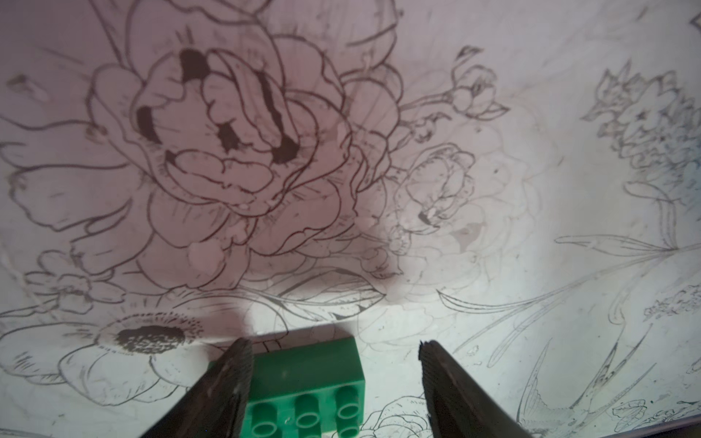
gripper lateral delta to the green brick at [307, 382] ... 1.3 centimetres to the left
